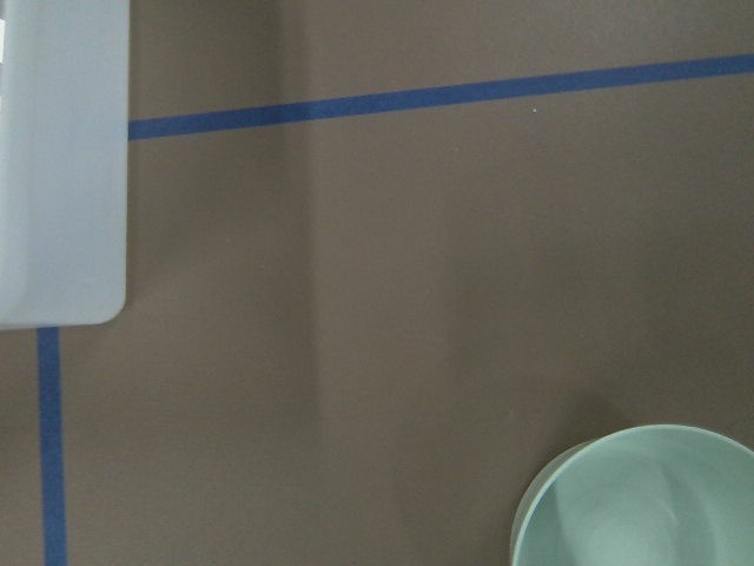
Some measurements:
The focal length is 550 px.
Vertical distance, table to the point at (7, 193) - 9.7 centimeters
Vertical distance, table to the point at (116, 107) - 1.7 centimeters
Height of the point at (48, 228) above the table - 7.2 centimeters
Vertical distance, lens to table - 25.3 centimeters
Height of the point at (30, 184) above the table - 8.5 centimeters
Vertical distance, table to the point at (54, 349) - 0.0 centimeters
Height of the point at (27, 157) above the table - 8.7 centimeters
